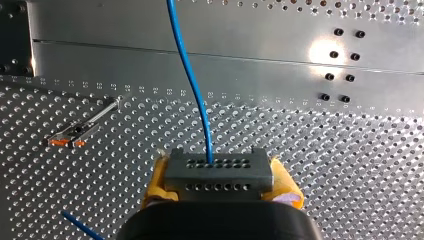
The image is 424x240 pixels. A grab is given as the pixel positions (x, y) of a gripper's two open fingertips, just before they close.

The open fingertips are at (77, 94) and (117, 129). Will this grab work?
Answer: No

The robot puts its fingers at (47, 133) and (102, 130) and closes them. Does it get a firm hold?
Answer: Yes

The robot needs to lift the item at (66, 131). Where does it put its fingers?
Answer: [[73, 119], [76, 147]]

